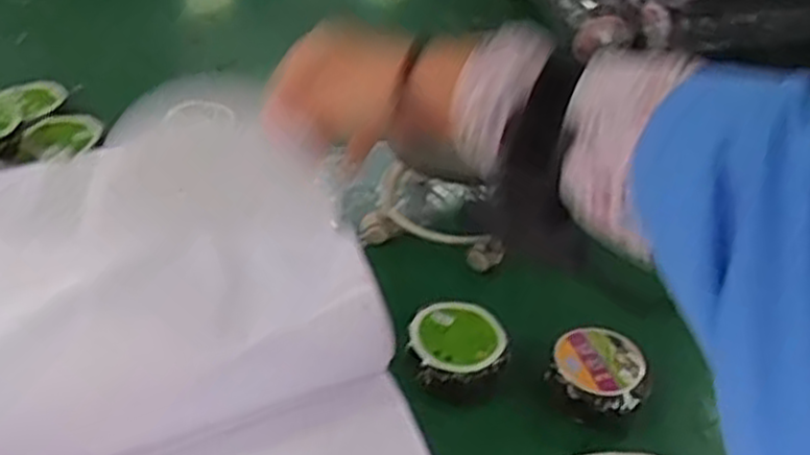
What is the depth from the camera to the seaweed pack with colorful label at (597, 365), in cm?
144.4
